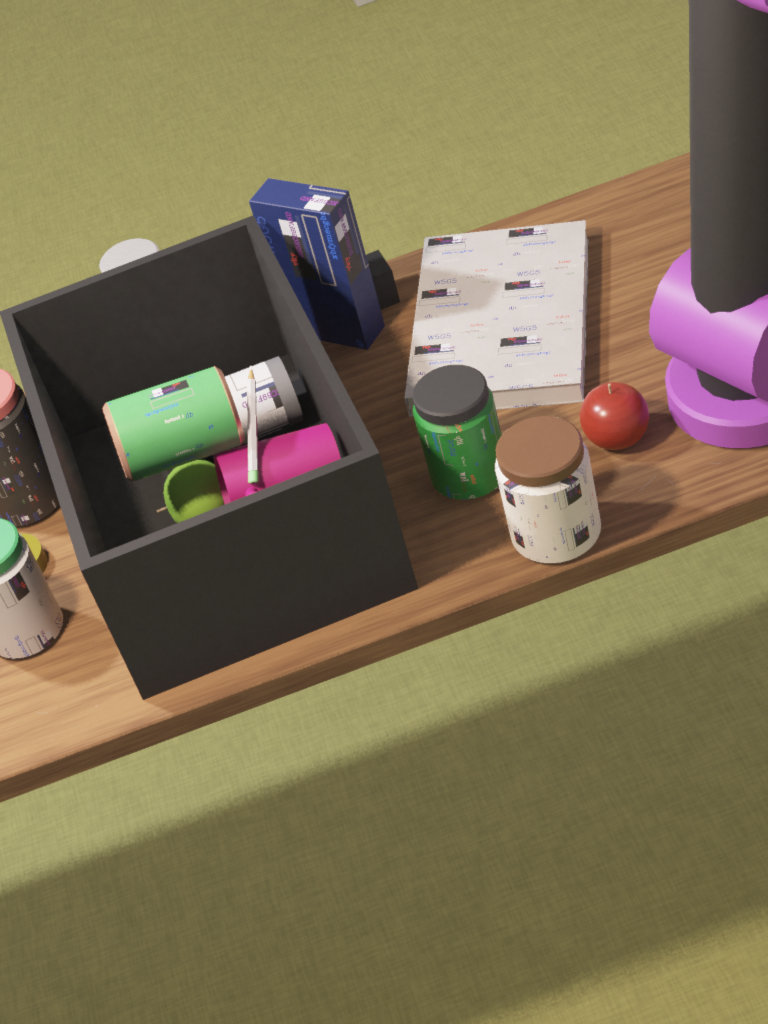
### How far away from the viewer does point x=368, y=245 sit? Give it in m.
3.19 m

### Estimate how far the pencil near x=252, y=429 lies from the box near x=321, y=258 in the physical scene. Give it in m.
0.25 m

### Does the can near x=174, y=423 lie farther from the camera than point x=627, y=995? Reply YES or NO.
NO

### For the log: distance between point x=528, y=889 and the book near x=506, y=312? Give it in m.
0.77 m

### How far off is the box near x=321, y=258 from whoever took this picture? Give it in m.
1.79 m

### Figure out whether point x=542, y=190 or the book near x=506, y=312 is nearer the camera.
The book near x=506, y=312

